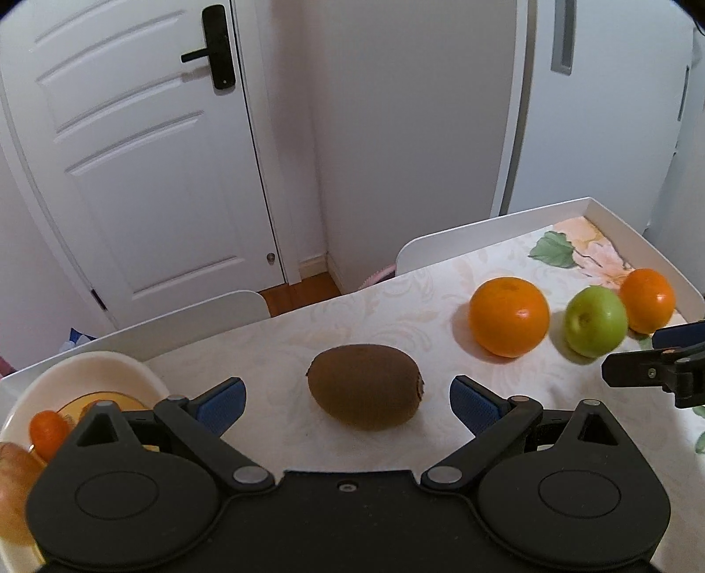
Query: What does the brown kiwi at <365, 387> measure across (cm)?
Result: It measures about 6.5 cm.
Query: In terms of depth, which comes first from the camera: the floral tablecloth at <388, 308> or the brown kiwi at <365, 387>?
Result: I'd say the brown kiwi.
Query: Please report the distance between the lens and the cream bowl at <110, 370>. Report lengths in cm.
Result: I'd estimate 18.6 cm.
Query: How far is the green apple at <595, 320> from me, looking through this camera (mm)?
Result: It's roughly 180 mm from the lens.
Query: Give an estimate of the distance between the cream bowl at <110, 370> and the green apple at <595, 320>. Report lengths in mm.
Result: About 342 mm apart.
